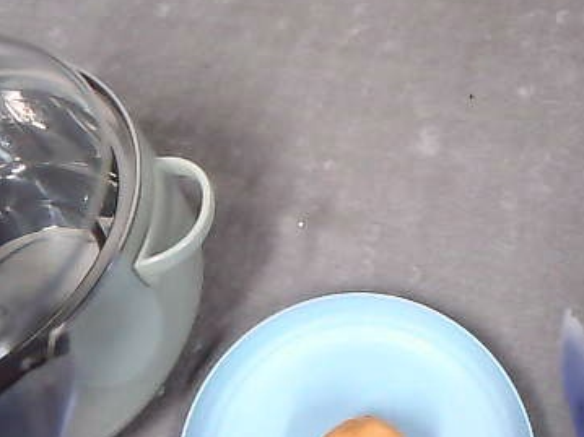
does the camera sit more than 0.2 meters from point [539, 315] yes
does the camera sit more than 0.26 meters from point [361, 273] yes
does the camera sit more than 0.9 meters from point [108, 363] no
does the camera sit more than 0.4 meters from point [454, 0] yes
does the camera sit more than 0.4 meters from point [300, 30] yes
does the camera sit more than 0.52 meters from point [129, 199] no
